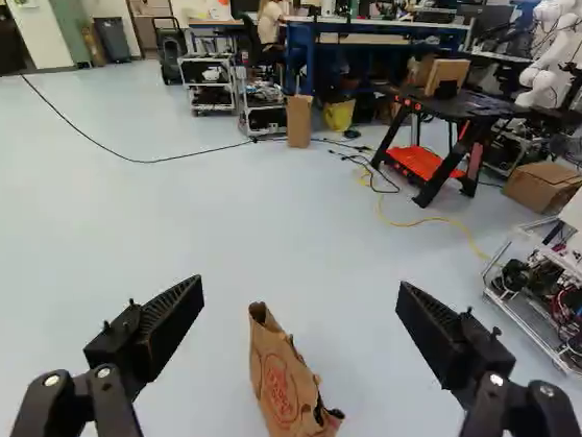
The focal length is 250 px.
Tell me the distance between the camera and the grocery bag at (284, 394). I need it in inches. -> 26.2 inches.
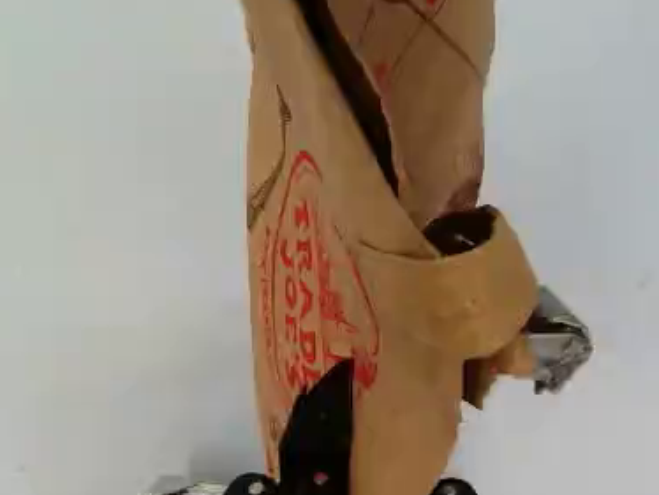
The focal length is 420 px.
Tell me the distance between the camera and the spot at pixel (43, 339). I need it in inches. -> 29.4 inches.
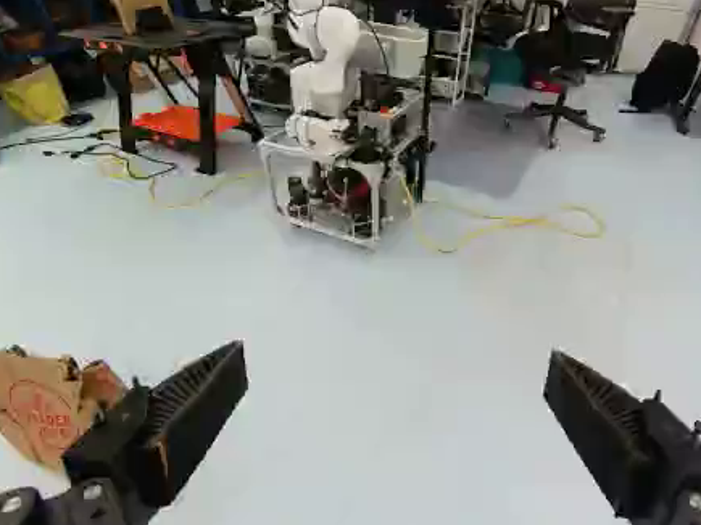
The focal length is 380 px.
Tell me the distance between the camera and the bag at (36, 411). I need it in inches. -> 35.7 inches.
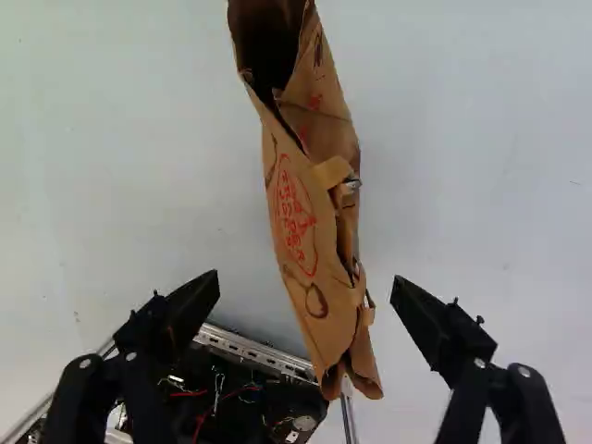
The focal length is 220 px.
Tell me the distance between the camera and the paper handle at (333, 172). I need it in inches. -> 6.5 inches.
